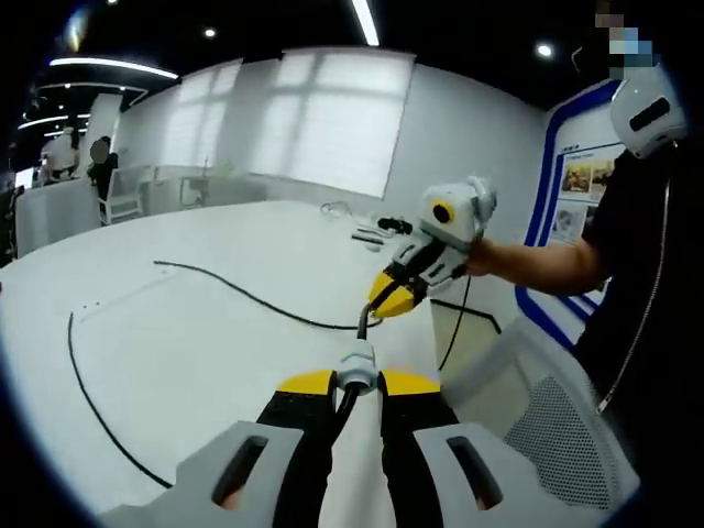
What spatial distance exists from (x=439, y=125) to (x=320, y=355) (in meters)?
2.512

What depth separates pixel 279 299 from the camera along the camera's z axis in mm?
454

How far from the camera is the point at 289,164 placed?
248.6 cm

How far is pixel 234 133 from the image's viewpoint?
8.183 ft

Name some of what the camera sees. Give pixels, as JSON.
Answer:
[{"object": "cable gland", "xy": [356, 370]}]

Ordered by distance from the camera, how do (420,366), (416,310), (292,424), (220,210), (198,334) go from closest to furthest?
1. (292,424)
2. (198,334)
3. (420,366)
4. (416,310)
5. (220,210)

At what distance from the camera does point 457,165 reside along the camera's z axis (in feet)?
6.887

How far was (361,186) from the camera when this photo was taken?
7.890 feet

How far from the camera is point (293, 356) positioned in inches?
12.38

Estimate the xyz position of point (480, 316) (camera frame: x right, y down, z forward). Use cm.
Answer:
(143.0, 57.5, 235.2)

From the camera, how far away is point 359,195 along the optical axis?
243.4 centimetres

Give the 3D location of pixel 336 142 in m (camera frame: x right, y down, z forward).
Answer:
(-0.214, -1.369, 2.314)

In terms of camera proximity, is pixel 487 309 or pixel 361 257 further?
pixel 487 309

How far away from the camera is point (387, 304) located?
246mm

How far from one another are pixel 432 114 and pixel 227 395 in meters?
2.684

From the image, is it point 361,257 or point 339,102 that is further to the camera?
point 339,102

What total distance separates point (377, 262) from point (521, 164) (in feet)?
7.495

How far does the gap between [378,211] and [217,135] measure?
260.9 cm
